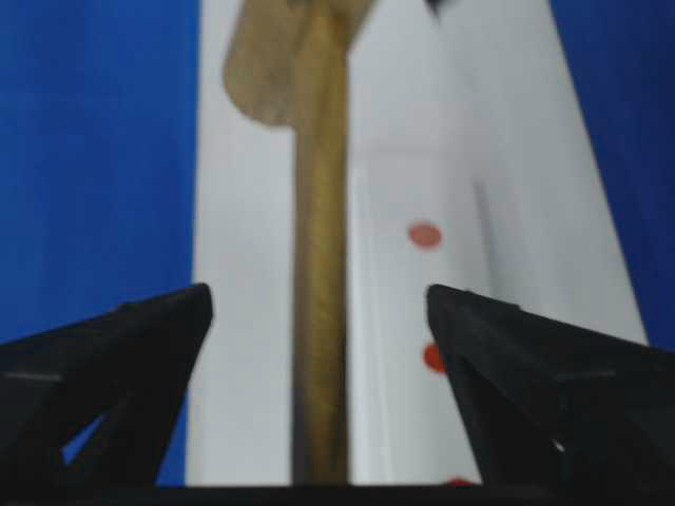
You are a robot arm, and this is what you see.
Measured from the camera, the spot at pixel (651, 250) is 14.8 inches away.
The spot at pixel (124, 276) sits 13.1 inches from the camera.
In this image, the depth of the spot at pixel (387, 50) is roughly 16.2 inches.
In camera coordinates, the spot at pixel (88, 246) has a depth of 13.3 inches.
